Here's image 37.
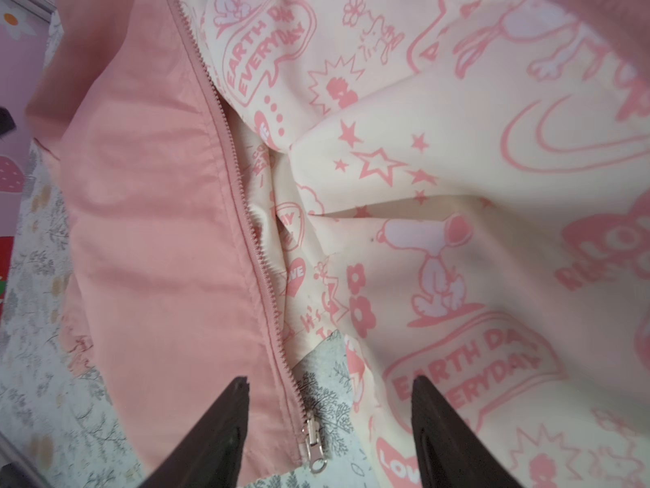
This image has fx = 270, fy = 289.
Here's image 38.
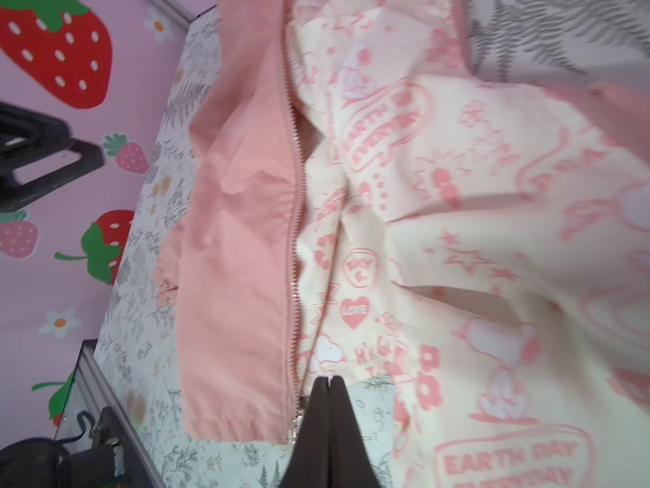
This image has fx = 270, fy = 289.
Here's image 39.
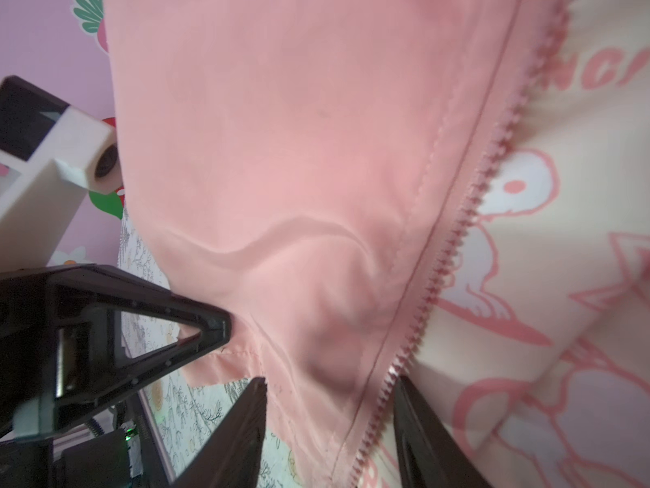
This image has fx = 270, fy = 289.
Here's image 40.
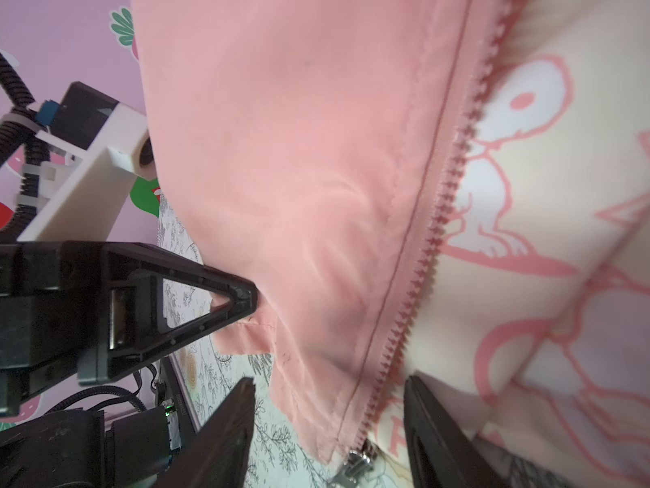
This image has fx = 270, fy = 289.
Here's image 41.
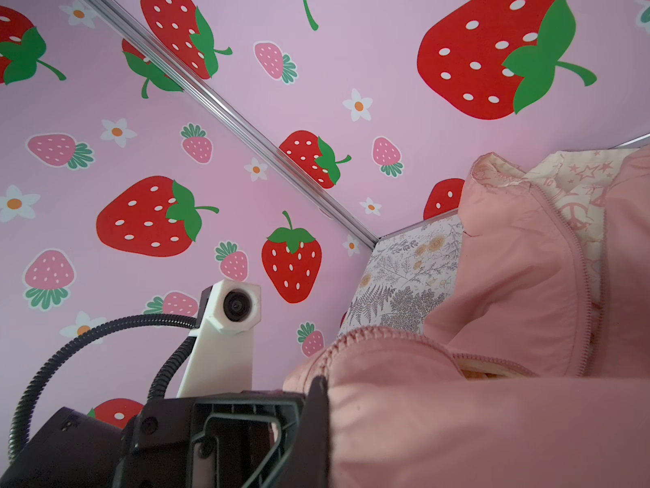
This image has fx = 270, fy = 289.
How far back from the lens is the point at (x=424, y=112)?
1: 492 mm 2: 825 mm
1
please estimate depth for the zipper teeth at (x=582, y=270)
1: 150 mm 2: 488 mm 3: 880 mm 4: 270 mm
4
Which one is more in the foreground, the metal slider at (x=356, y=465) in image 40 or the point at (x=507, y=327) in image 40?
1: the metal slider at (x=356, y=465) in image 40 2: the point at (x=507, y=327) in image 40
2
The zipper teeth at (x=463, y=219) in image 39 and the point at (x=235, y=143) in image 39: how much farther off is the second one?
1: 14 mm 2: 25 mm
2
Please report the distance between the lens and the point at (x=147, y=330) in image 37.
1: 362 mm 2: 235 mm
2
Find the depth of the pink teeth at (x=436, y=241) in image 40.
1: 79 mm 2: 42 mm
1
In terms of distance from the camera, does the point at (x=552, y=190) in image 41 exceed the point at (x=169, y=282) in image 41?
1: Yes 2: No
2
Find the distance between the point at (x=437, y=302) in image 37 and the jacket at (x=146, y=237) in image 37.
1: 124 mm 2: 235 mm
2
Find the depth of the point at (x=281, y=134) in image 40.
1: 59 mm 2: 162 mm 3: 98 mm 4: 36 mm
3
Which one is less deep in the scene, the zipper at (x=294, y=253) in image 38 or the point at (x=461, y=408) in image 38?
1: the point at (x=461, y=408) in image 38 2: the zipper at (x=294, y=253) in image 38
1
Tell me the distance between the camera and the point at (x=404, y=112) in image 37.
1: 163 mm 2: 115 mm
2
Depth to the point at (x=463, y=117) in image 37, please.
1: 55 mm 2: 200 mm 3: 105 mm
3
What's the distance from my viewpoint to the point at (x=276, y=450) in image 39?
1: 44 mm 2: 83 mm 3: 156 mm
3
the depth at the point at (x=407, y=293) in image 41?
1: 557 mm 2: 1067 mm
1
